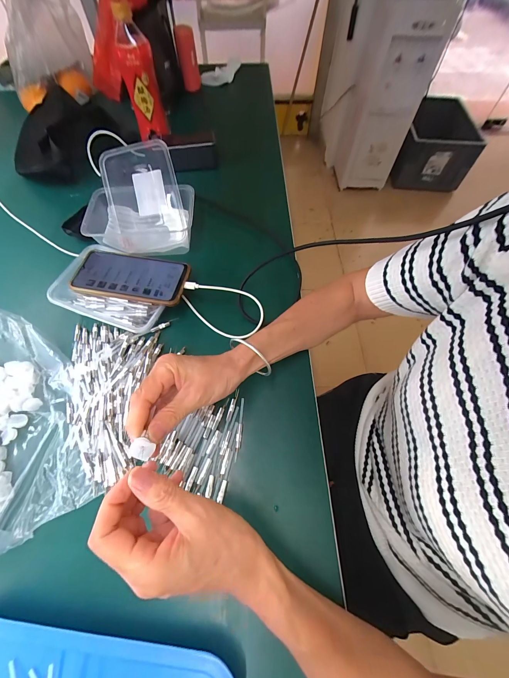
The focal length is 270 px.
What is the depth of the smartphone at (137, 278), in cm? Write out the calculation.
Opposite edges: (77, 269), (184, 286)
True span across the line of sight: about 16.1 cm
Span in pixels = sqrt((184 - 77)^2 + (286 - 269)^2) = 108 px
Depth = focal length * true span / span in pixels = 270 * 16.1 / 108 = 40.2 cm
